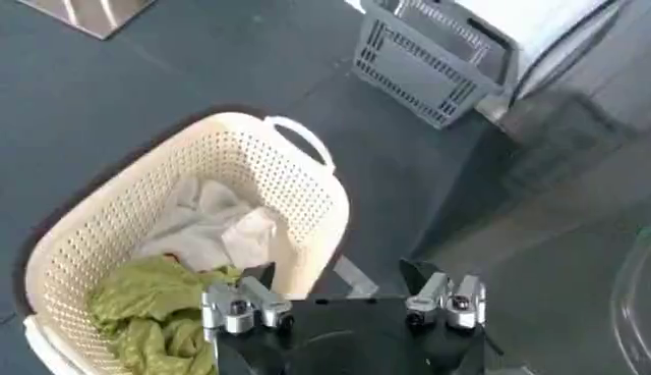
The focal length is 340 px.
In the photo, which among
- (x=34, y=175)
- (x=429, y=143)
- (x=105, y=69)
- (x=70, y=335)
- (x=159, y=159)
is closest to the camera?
(x=70, y=335)

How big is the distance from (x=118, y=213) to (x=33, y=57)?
1.815 feet

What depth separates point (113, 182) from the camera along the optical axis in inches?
16.93

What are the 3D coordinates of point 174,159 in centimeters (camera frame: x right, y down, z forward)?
(-23.1, -4.9, 50.9)

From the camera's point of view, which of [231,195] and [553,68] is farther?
[553,68]

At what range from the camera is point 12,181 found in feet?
1.974

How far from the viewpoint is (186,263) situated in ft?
1.759

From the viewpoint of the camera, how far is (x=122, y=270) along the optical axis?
1.605ft

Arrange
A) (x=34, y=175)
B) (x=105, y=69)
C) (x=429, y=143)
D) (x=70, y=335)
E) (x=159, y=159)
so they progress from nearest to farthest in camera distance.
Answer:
(x=70, y=335) < (x=159, y=159) < (x=34, y=175) < (x=105, y=69) < (x=429, y=143)

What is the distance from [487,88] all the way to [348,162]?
40.0 cm

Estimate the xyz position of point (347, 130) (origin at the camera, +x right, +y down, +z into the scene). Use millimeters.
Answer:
(57, -167, 924)

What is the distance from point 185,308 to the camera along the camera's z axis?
1.490ft

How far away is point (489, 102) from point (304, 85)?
2.124 feet

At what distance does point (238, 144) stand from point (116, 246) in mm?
244

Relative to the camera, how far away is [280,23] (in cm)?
107.3

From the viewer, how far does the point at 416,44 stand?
866 mm

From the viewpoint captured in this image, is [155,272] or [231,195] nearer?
[155,272]

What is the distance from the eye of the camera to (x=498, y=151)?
3.544 ft

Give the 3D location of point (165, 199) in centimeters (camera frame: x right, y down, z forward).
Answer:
(-26.9, 1.2, 55.7)

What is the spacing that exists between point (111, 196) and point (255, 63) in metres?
0.635

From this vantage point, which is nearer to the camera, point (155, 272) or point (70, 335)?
point (70, 335)

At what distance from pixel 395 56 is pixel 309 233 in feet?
1.939

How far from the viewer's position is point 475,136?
42.95 inches
